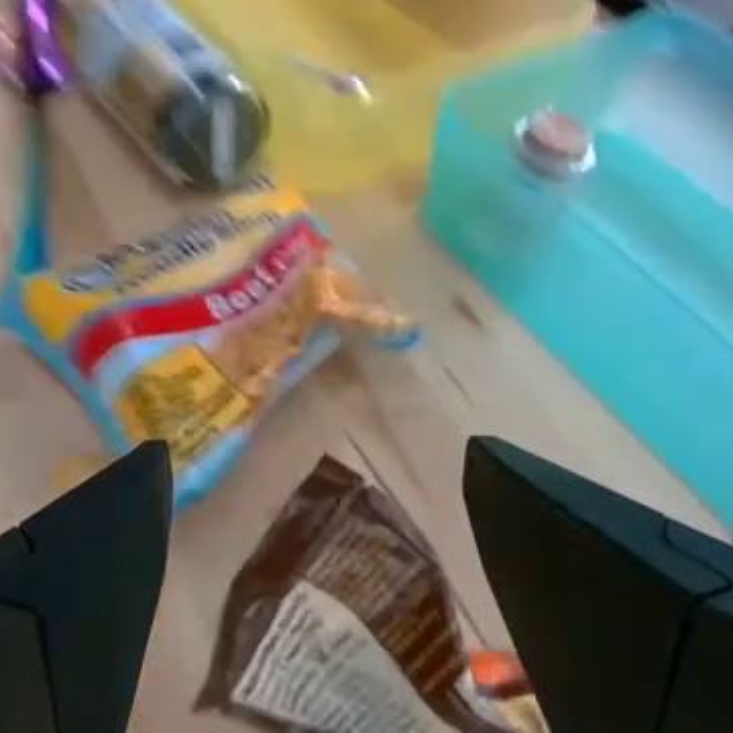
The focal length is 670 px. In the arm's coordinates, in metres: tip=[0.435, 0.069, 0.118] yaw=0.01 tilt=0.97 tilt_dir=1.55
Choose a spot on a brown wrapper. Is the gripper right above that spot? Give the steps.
Brown wrapper: pixel (334, 597)
Where the gripper would land: (292, 619)
Gap right in the image ≈ 0.012 m
Gap up in the image ≈ 0.006 m
Image right, in the arm's axes = (cos(yaw), sin(yaw)) = (cos(0.01), sin(0.01)) = (1.000, 0.010)
Image up, in the arm's axes = (-sin(yaw), cos(yaw)) = (-0.010, 1.000)
Move = gap right × image right + gap up × image up = 0.012 × (1.000, 0.010) + 0.006 × (-0.010, 1.000) = (0.012, 0.006) m
Target = tip + move = (0.435, 0.069) + (0.012, 0.006) = (0.447, 0.075) m
Distance to move = √(0.012² + 0.006²) = 0.013 m
Lined up (within 0.02 m)? 0.013 < 0.02, so yes
